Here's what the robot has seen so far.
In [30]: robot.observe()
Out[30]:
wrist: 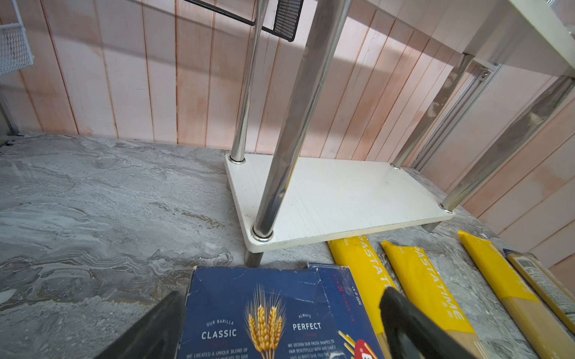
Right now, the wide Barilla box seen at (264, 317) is 10.7 centimeters from the gripper tips.
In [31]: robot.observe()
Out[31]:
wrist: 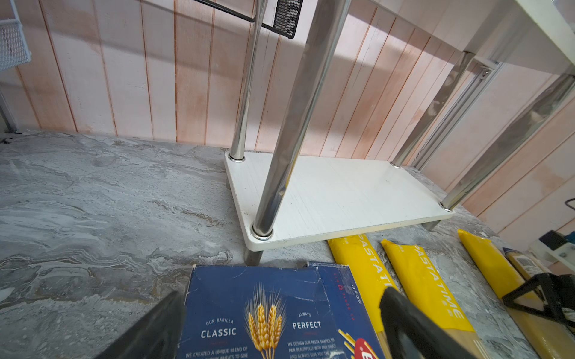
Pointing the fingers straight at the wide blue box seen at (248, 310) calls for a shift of 3.1 centimeters to the left and 8.8 centimeters down.
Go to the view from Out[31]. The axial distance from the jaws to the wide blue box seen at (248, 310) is 4.9 centimeters.
